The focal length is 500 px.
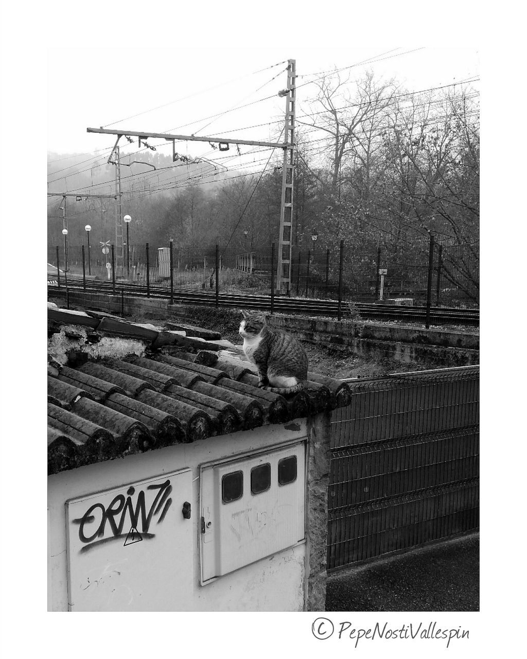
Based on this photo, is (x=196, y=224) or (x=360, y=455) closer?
(x=360, y=455)

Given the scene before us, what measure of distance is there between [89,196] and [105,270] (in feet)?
20.2

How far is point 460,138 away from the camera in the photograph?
673 centimetres

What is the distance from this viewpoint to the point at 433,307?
991 cm

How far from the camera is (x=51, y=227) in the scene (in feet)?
14.8

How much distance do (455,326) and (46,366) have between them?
7793mm

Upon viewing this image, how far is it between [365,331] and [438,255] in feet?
6.28

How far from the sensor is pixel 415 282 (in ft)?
37.3

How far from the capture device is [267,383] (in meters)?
3.32

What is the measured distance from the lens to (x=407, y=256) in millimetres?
11734

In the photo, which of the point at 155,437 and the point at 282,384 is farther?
the point at 282,384

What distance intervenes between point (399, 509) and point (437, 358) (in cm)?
339

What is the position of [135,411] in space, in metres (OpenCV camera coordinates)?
(-0.69, 0.44, 2.70)

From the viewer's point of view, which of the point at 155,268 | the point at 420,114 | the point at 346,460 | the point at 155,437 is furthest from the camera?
the point at 155,268

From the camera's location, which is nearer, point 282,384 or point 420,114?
point 282,384

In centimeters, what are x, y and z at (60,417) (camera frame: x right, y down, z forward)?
(-101, 44, 250)

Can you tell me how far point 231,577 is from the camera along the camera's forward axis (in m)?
3.24

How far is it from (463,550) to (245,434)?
399 centimetres

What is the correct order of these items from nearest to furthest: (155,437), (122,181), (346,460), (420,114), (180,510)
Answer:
1. (155,437)
2. (180,510)
3. (346,460)
4. (420,114)
5. (122,181)

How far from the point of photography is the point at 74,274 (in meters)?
16.7

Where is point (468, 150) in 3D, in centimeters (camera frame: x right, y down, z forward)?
(266, -232, 655)

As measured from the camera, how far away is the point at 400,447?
554 cm

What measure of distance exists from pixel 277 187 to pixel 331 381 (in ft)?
60.0
